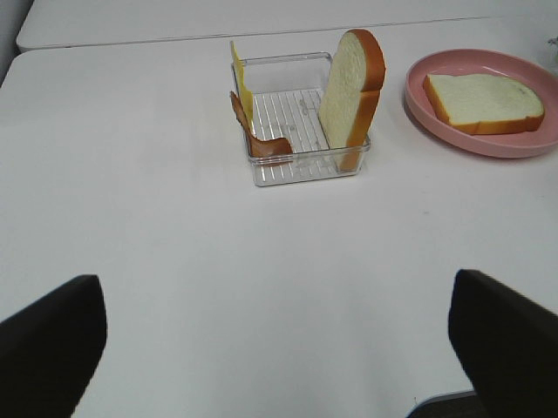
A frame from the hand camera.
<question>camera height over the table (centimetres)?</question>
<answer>35.7 cm</answer>
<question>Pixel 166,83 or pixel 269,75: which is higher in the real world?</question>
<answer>pixel 269,75</answer>
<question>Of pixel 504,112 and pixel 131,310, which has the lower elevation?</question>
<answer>pixel 131,310</answer>
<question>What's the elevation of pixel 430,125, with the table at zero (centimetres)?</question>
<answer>1.5 cm</answer>
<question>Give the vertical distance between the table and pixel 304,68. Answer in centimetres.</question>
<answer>2.9 cm</answer>
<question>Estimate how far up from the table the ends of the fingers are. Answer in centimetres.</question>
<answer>24.6 cm</answer>
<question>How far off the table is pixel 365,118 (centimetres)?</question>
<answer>7.5 cm</answer>
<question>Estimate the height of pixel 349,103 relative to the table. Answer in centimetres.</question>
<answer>7.9 cm</answer>
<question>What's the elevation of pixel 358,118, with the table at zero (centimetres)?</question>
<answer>7.5 cm</answer>
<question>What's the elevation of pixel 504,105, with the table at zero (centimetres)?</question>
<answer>2.8 cm</answer>
